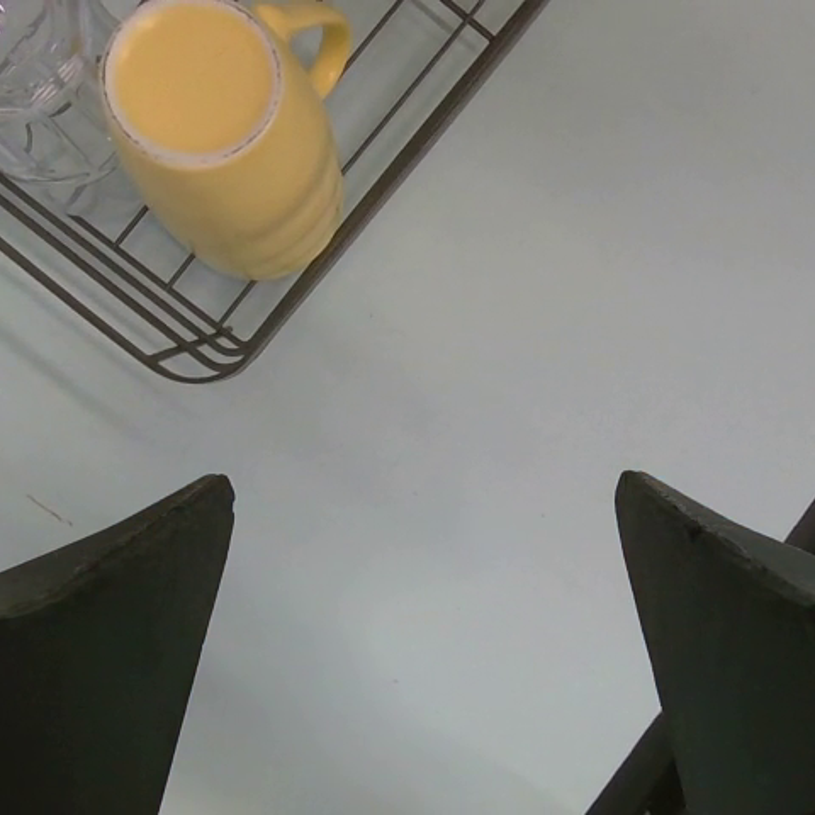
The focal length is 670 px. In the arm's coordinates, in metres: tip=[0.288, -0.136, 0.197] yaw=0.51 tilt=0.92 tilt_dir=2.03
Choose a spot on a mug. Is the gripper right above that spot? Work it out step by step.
Mug: pixel (218, 126)
Spot straight below the gripper: (398, 452)
Gap right in the image ≈ -0.060 m
Gap up in the image ≈ 0.109 m
Image right, in the arm's axes = (cos(yaw), sin(yaw)) = (cos(0.51), sin(0.51)) = (0.873, 0.488)
Image up, in the arm's axes = (-sin(yaw), cos(yaw)) = (-0.488, 0.873)
Move = gap right × image right + gap up × image up = -0.060 × (0.873, 0.488) + 0.109 × (-0.488, 0.873) = (-0.106, 0.066) m
Goal = tip + move = (0.288, -0.136) + (-0.106, 0.066) = (0.182, -0.070) m
Distance to move = √((-0.106)² + 0.066²) = 0.125 m
Lined up (within 0.02 m)? 0.125 ≥ 0.02, so no
